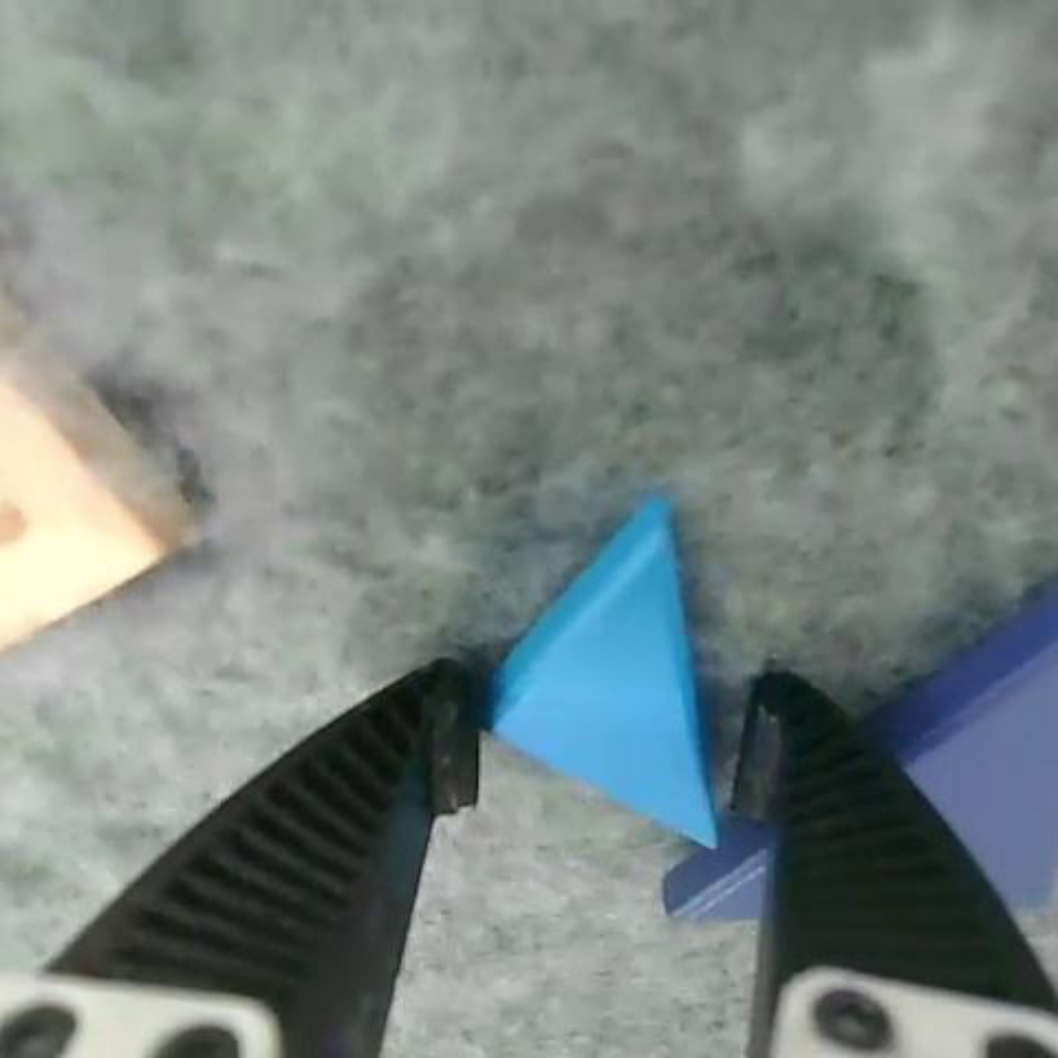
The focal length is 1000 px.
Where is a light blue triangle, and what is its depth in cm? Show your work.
Position in the image: (596, 688)
Edge pixels: (493, 698), (691, 669)
Span in the image = √((691 - 493)² + (698 - 669)²) = 200 px
Real span ≈ 2.3 cm
Depth = focal length · real span / span in the image = 1000 · 2.3 / 200 = 11.5 cm
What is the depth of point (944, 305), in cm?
9.4
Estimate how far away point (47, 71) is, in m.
0.085
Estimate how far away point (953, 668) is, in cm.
11.5
